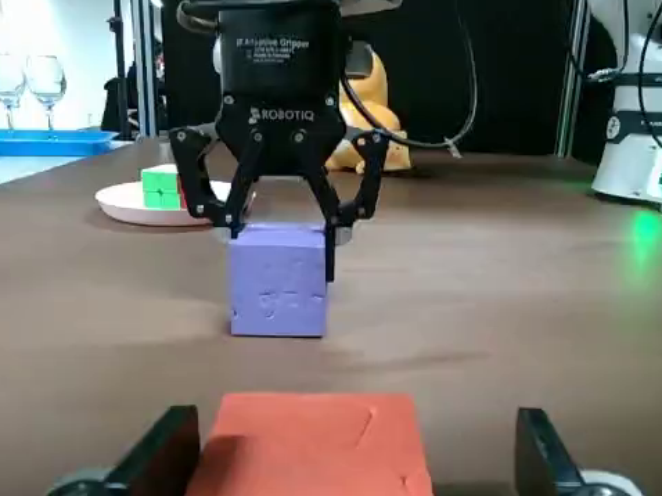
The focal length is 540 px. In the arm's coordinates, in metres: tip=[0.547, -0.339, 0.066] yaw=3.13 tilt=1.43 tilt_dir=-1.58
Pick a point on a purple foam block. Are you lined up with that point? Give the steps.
Purple foam block: pixel (277, 281)
Where the gripper would land if lowered vertically: (359, 438)
Offset right in the picture ≈ -0.063 m
Offset up in the picture ≈ 0.177 m
Picture right, in the arm's axes = (cos(yaw), sin(yaw)) = (cos(3.13), sin(3.13)) = (-1.000, 0.012)
Picture up, in the arm's axes = (-sin(yaw), cos(yaw)) = (-0.012, -1.000)
Move = offset right × picture right + offset up × picture up = -0.063 × (-1.000, 0.012) + 0.177 × (-0.012, -1.000) = (0.061, -0.178) m
Goal = tip + move = (0.547, -0.339) + (0.061, -0.178) = (0.608, -0.517) m
Distance to move = √(0.061² + (-0.178)²) = 0.188 m
Lined up (within 0.02 m)? 0.188 ≥ 0.02, so no
